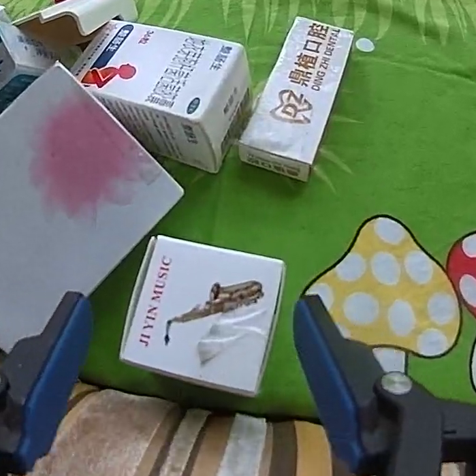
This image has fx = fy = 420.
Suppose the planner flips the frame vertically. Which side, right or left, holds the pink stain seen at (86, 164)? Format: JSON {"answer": "left"}
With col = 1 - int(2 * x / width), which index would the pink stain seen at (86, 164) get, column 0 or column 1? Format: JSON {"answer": "column 1"}
